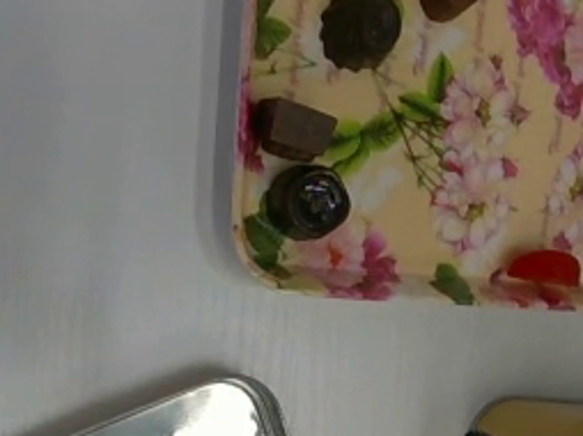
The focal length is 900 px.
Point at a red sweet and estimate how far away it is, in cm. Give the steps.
Position in the image: (549, 267)
Opposite edges: (509, 262), (582, 271)
Span in pixels = √((582 - 509)² + (271 - 262)²) = 74 px
Real span ≈ 3.1 cm
Depth = focal length × real span / span in pixels = 900 × 3.1 / 74 = 37.7 cm
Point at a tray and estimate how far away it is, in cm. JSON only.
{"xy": [540, 122], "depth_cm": 35.8}
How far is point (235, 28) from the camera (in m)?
0.315
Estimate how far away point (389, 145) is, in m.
0.337
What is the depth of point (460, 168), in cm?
34.9
